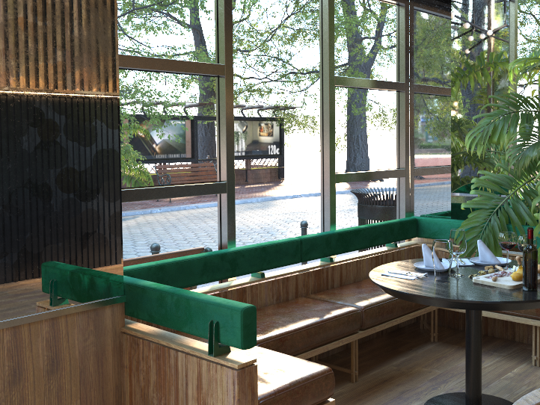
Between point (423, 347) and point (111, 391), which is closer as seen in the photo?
point (111, 391)

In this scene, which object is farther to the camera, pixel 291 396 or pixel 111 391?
pixel 111 391

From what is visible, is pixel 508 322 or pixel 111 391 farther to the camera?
pixel 508 322

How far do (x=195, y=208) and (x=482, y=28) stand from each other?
3.04 meters

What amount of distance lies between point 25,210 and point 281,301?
1894 mm

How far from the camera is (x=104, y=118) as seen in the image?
2955mm

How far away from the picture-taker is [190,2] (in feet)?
12.4

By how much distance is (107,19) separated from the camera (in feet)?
9.62

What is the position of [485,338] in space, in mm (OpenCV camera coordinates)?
(1584, 997, 4859)

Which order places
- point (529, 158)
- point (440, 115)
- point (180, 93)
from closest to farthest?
point (180, 93) → point (529, 158) → point (440, 115)

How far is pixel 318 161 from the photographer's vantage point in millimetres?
4669

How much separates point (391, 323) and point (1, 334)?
2.39 meters

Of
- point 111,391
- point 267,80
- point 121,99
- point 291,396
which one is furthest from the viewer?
point 267,80

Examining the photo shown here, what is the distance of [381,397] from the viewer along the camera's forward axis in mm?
3822

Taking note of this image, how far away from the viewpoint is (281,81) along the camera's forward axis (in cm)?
436

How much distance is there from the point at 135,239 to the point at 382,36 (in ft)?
8.73

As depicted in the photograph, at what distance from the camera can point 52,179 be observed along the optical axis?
2.81m

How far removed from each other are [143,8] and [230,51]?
0.60m

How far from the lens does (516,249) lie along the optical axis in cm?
590

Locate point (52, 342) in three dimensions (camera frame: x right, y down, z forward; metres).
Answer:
(-0.90, 0.58, 2.85)

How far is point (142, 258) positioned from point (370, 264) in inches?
73.1

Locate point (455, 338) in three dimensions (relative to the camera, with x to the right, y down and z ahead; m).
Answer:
(1.36, 1.00, 4.86)

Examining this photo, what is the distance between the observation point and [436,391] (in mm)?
3883
